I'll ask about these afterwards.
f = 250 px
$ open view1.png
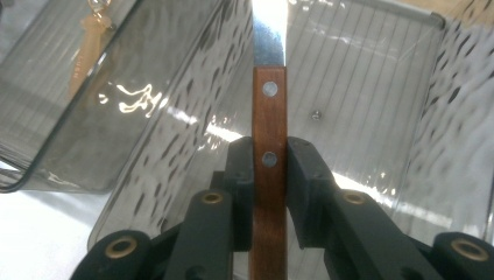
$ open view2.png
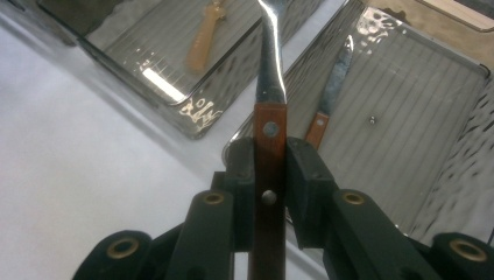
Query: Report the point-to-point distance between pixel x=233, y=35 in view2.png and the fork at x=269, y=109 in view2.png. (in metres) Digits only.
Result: 0.219
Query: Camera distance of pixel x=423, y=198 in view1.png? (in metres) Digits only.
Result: 0.152
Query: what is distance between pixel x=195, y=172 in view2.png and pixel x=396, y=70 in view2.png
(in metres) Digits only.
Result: 0.230
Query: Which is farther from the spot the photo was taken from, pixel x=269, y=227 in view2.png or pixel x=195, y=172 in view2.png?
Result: pixel x=195, y=172 in view2.png
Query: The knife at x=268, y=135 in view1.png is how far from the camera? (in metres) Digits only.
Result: 0.084
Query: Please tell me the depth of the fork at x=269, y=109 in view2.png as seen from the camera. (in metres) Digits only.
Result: 0.084
